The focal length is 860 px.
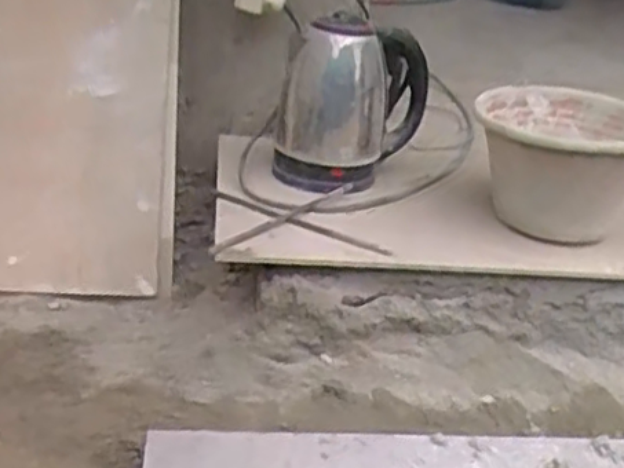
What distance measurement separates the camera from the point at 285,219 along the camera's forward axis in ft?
3.649

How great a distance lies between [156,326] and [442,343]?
14.64 inches

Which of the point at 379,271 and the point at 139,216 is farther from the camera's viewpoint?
the point at 139,216

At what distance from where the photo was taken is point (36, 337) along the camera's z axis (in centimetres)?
107.4

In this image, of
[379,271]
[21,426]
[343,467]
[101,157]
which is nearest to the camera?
[343,467]

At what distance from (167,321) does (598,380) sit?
57.4 centimetres

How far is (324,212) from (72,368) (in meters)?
0.375

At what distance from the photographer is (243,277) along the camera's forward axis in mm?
1189

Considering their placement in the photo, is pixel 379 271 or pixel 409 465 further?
pixel 379 271

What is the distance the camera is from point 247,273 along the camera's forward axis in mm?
1196

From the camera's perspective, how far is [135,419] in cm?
96.6

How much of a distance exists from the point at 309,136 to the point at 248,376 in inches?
15.23

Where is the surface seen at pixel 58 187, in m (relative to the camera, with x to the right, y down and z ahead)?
(-0.334, -0.061, 1.148)

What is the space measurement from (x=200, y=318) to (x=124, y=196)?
0.210m

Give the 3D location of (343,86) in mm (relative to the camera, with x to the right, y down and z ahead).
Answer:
(45, -210, 1227)

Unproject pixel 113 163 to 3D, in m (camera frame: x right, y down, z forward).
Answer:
(-0.269, -0.096, 1.178)

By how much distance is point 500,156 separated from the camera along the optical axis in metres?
1.176

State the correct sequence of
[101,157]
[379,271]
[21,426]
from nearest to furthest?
[21,426] → [379,271] → [101,157]

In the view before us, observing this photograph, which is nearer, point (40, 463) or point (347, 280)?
point (40, 463)

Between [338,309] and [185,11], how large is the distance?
0.537m

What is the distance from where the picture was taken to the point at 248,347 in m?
1.040

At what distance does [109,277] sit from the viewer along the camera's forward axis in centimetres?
118.9

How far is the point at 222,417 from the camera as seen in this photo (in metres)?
0.989
